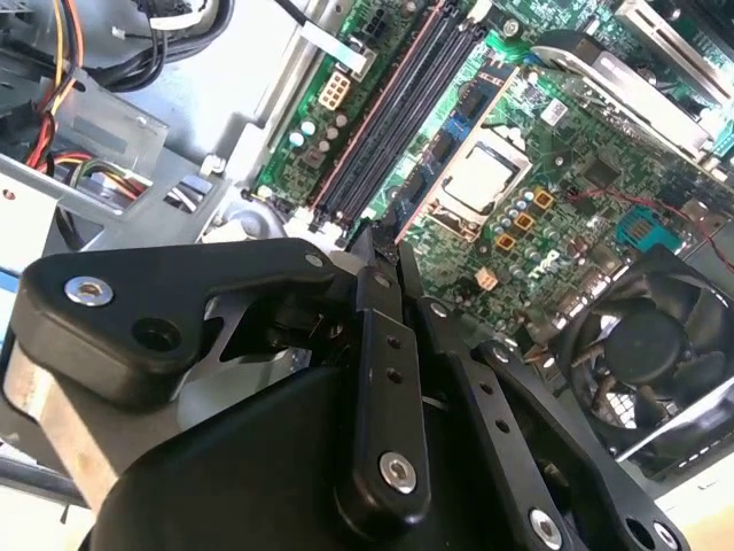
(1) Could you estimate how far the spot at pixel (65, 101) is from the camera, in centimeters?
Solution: around 22.2 cm
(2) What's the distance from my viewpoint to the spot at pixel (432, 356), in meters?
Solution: around 0.107 m
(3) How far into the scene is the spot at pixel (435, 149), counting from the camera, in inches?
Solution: around 6.7 in
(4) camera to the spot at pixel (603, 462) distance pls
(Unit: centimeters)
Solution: around 8.9 cm
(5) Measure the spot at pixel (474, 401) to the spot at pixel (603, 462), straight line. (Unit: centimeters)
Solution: around 3.0 cm
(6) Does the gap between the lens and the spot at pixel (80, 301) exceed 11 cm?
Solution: no
